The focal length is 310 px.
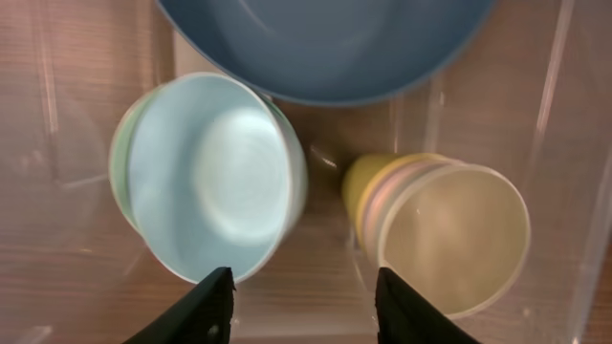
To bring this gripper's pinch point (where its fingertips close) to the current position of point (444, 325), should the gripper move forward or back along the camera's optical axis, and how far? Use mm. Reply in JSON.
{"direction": "back", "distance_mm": 35}

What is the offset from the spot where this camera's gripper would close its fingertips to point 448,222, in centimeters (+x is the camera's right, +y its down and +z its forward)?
(6.9, -1.0, 5.2)

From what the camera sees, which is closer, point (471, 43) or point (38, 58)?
point (38, 58)

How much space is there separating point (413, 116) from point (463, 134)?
0.050 meters

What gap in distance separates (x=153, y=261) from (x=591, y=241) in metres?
0.421

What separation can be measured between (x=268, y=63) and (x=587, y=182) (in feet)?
1.056

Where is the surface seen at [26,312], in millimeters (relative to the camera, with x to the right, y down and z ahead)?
(-232, 116, 255)

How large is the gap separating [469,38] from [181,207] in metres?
0.200

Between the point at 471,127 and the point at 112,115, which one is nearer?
the point at 112,115

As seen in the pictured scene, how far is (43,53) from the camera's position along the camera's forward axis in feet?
0.719

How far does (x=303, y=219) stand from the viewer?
269 millimetres

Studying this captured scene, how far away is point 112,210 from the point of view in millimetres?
247

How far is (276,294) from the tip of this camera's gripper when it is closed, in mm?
202

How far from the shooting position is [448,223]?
14.7 centimetres

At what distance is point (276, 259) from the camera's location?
27.3cm

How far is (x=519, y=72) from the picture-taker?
0.874 ft

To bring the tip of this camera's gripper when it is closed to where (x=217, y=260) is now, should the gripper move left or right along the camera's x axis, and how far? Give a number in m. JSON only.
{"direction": "left", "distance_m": 0.054}

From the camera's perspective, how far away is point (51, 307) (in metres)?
0.257

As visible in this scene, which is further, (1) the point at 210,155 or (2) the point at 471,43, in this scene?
(2) the point at 471,43

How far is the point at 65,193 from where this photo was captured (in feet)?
0.787

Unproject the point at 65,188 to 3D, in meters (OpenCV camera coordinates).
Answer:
(-0.188, 0.013, 0.239)

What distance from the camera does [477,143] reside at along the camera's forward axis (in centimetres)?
27.5

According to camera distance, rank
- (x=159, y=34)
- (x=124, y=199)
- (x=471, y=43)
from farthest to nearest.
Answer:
1. (x=471, y=43)
2. (x=159, y=34)
3. (x=124, y=199)

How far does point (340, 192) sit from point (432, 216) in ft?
0.415

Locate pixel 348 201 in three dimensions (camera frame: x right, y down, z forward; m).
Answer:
(0.030, 0.020, 0.221)

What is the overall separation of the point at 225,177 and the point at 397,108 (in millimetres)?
151

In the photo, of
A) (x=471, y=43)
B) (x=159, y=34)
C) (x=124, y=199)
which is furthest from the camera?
(x=471, y=43)
